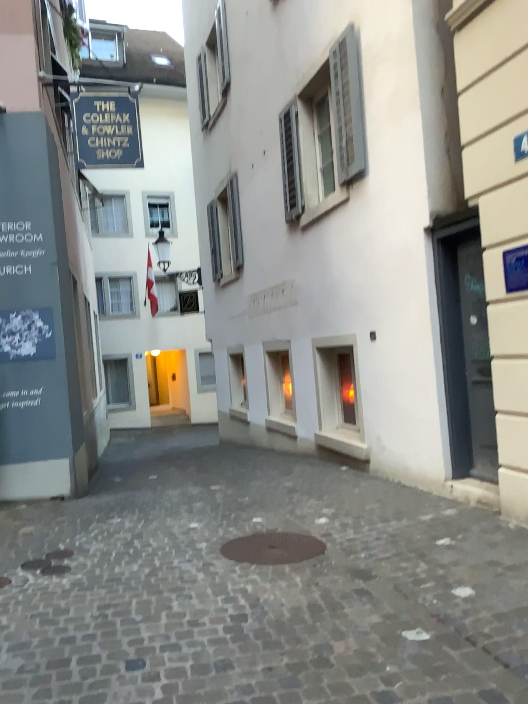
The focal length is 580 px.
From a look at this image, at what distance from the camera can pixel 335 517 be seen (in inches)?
175

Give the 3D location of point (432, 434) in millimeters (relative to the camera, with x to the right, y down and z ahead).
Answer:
(1401, 748, 4832)

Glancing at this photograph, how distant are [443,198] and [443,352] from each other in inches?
48.0

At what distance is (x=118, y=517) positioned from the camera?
468cm

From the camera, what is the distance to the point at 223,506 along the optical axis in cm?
497

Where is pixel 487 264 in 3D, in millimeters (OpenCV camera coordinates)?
(1541, -552, 4008)

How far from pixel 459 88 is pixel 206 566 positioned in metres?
3.68

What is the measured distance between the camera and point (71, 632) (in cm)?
263

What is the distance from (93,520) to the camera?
15.1 ft

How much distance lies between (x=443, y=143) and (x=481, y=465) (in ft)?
8.21

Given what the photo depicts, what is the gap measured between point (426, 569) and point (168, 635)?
146 cm

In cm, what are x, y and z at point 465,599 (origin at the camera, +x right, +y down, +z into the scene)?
(98, 124, 282)

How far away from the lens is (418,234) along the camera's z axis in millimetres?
4832

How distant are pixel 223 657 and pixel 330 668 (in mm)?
441

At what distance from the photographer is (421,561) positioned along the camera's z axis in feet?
11.0

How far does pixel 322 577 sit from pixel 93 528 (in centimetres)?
195

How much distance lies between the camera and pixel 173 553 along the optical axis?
12.2 feet

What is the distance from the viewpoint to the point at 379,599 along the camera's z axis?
2.90 meters
